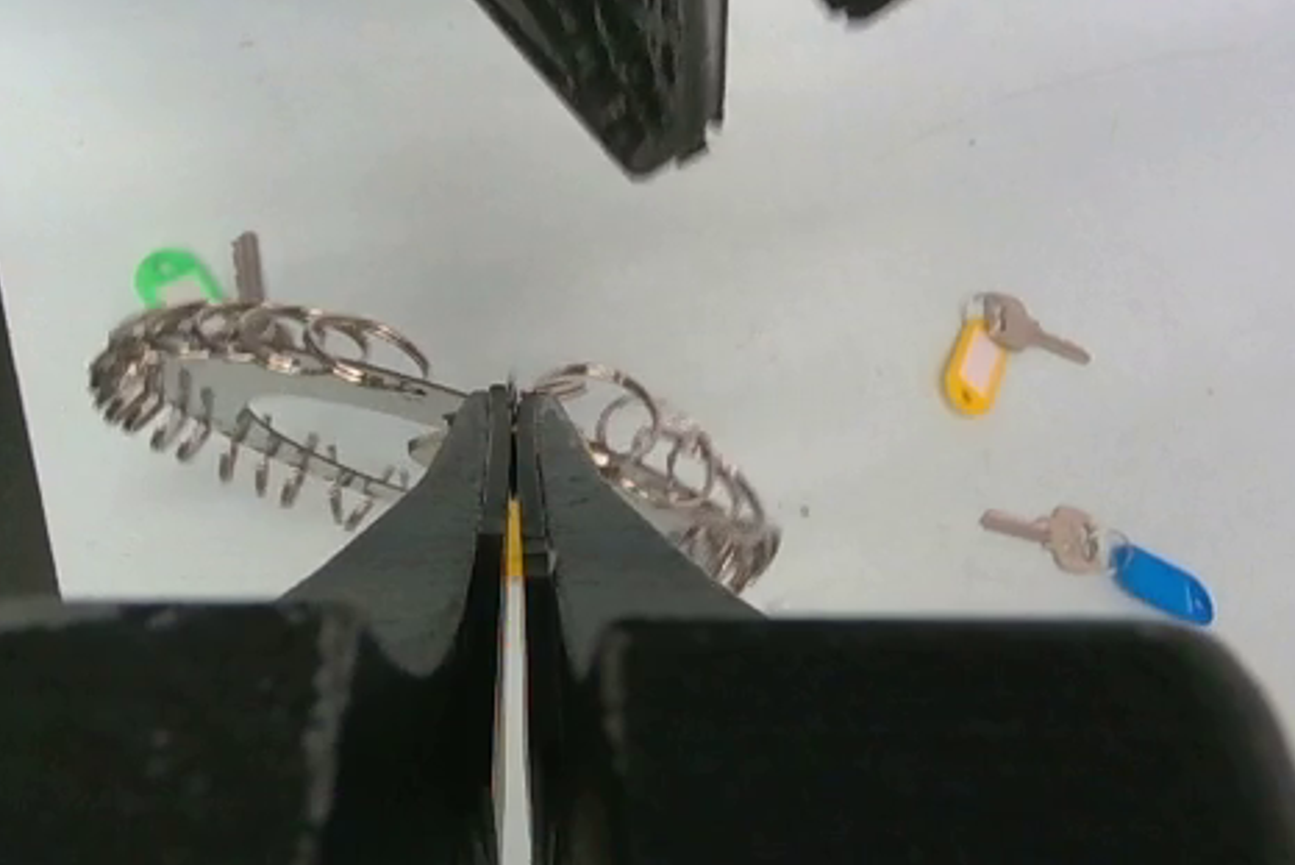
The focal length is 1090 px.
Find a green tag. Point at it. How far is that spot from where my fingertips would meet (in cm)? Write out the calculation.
Where the fingertips would meet: pixel (514, 416), depth ≈ 14.9 cm
Green tag: pixel (168, 271), depth ≈ 35.9 cm
Ahead = object depth − fingertip depth = 35.9 − 14.9 = 21.0 cm
Right of the fingertips ≈ -11.6 cm
Down from the fingertips ≈ -2.4 cm
Total distance = √(ahead² + right² + down²) = √(21.0² + (-11.6)² + (-2.4)²) = 24.1 cm
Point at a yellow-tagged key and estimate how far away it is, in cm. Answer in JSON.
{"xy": [976, 362], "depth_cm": 43.8}
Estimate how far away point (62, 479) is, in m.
0.329
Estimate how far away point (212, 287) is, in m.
0.362
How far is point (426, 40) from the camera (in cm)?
42.2
